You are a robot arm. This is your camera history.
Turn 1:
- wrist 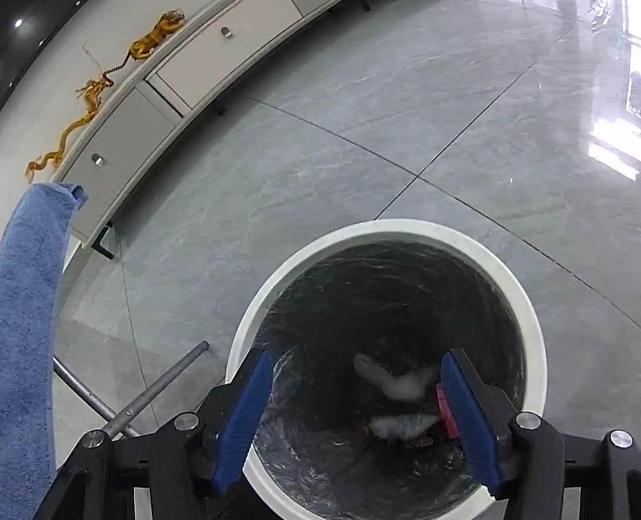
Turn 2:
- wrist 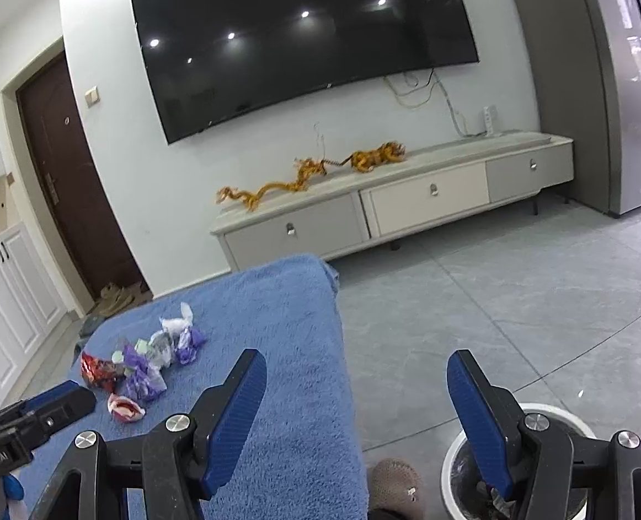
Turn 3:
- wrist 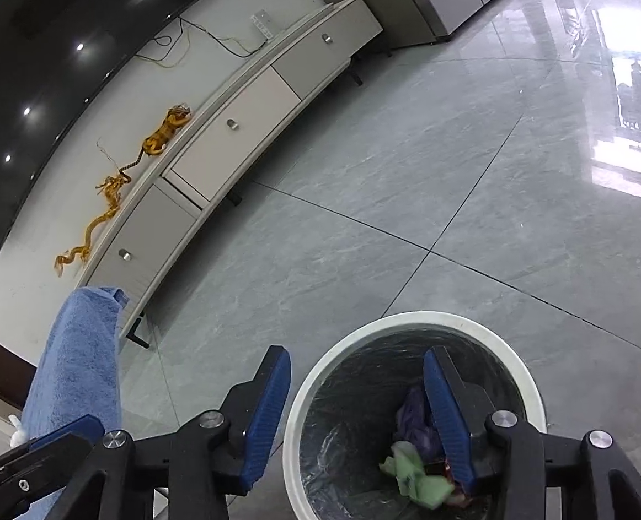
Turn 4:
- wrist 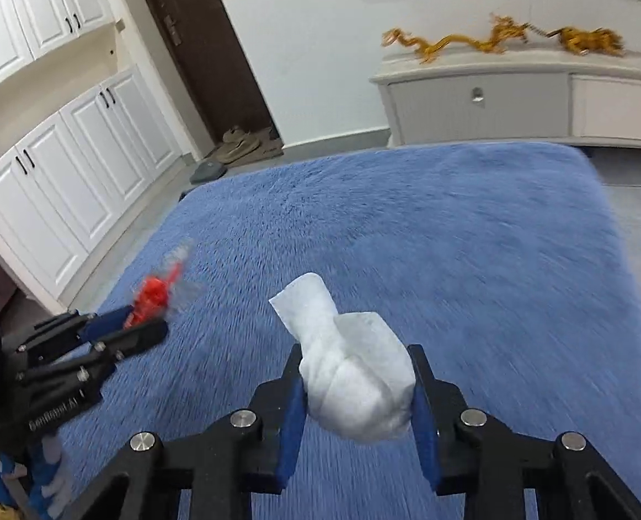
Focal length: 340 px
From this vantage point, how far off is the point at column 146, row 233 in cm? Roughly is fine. 182 centimeters.
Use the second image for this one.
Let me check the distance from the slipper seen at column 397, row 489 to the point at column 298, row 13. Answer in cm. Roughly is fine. 172 centimeters.
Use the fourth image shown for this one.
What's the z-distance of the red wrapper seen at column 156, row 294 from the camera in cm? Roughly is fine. 20 centimeters.
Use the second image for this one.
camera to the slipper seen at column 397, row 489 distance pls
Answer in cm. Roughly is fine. 55 centimeters.
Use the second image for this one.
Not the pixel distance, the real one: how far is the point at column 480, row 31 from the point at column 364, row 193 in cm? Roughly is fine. 114 centimeters.
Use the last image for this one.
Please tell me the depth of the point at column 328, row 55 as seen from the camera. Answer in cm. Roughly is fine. 120 centimeters.
